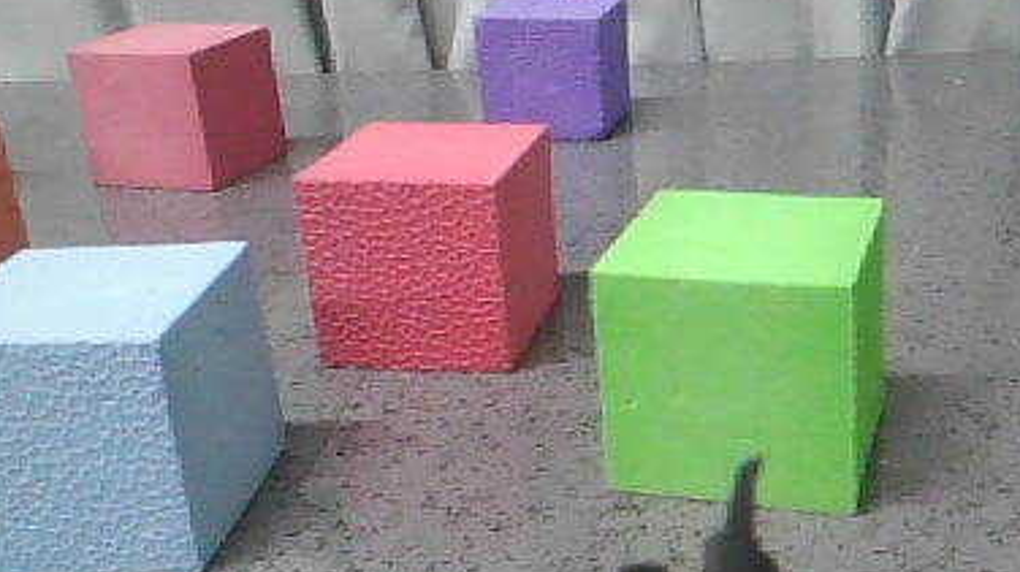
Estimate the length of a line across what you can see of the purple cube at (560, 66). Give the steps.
Physical span ~ 7.2 cm
Endpoints: (478, 66), (628, 66)
Span in pixels = 628 - 478 = 150 px
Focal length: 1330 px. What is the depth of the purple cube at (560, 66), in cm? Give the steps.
Distance from the camera = focal length * physical span / span in pixels = 1330 * 7.2 / 150 = 63.8 cm
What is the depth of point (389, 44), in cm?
76.7
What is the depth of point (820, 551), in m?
0.301
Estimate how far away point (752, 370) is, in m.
0.305
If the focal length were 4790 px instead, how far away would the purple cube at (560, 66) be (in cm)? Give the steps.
Distance from the camera = focal length * physical span / span in pixels = 4790 * 7.2 / 150 = 229.9 cm
